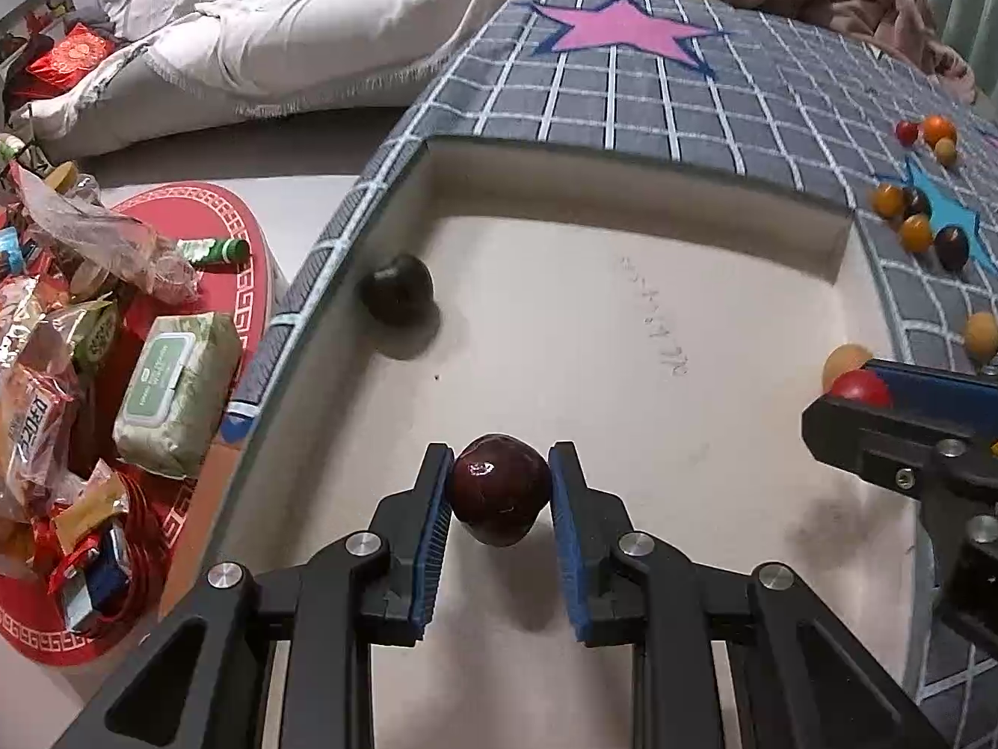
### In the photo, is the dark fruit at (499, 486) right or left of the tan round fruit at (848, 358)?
Left

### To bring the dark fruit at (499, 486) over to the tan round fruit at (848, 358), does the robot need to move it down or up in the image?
Up

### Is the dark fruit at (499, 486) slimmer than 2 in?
Yes

